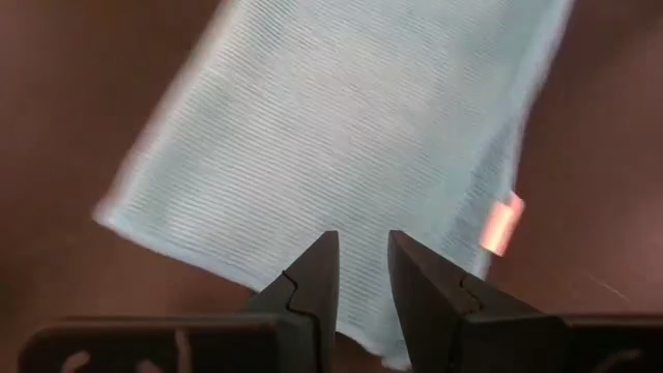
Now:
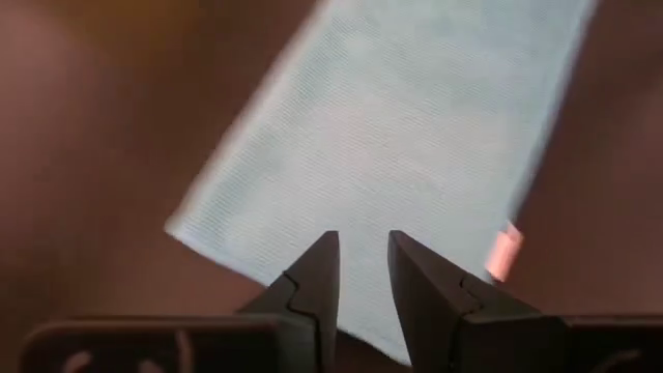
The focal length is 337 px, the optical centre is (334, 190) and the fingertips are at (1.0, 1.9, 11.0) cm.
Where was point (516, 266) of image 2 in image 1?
[516, 237]
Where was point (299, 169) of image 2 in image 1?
[261, 132]
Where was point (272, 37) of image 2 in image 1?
out of view
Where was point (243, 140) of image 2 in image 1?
[189, 98]
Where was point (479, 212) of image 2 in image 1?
[473, 179]
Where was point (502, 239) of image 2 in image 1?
[500, 209]
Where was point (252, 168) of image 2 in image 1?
[202, 134]
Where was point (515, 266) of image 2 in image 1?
[515, 238]
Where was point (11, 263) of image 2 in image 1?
out of view
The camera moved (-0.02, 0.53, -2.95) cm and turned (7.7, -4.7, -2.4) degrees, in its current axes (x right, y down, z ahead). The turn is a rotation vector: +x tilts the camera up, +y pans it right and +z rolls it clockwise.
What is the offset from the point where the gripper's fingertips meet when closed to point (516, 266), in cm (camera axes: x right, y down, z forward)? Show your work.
In image 1: (516, 237)
Lens distortion: small
Corrected for the turn = (516, 237) rotated by (-7.7, 4.7, 2.4) degrees = (557, 297)
Parallax in x = 557 - 516 = 41 px
Pixels from centre = 557 - 334 = 223 px
Depth = (focal length * move right - pixels from centre * move ahead) / parallax = (337 * (-0.02) - 223 * (-2.95)) / 41 = (-6.74 - (-657.85)) / 41 = 651.11 / 41 = 15.9 cm
Right of the camera ~ 8.7 cm
Down from the camera ~ 3.7 cm
Offset = (right, down, depth) - fingertips = (8.7, 3.7, 15.9) - (1.0, 1.9, 11.0) = (7.7, 1.8, 4.9) cm
Between the fingers? no
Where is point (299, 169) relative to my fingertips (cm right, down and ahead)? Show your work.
In image 1: (261, 132)
Lens distortion: small
Corrected for the turn = (261, 132) rotated by (-7.7, 4.7, 2.4) degrees = (292, 176)
Parallax in x = 292 - 299 = -7 px, too small to triangulate
Depth by eye ~ 17.7 cm
Right of the camera = (x - centre x) * depth / focal length = (299 - 334) * 17.7 / 337 = -1.8 cm
Down from the camera = (y - centre y) * depth / focal length = (169 - 190) * 17.7 / 337 = -1.1 cm
Offset = (right, down, depth) - fingertips = (-1.8, -1.1, 17.7) - (1.0, 1.9, 11.0) = (-2.8, -3.0, 6.7) cm
Between the fingers? no
